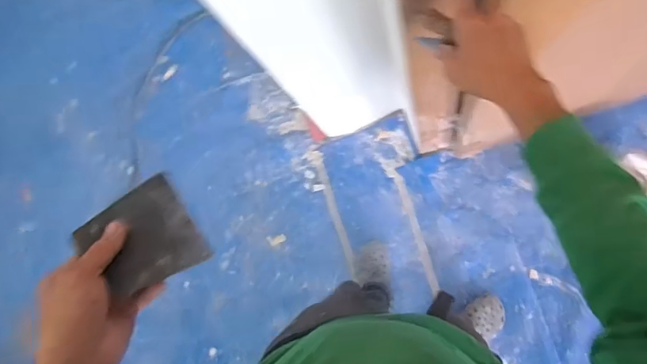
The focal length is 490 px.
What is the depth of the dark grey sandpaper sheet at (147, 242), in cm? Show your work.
Edge pixels: (74, 253), (177, 191)
Physical size ~ 11.0 cm
Size in the image = sqrt((177 - 74)**2 + (253 - 191)**2) = 120 px
Distance from the camera = focal length * physical size / size in the image = 490 * 11.0 / 120 = 44.9 cm
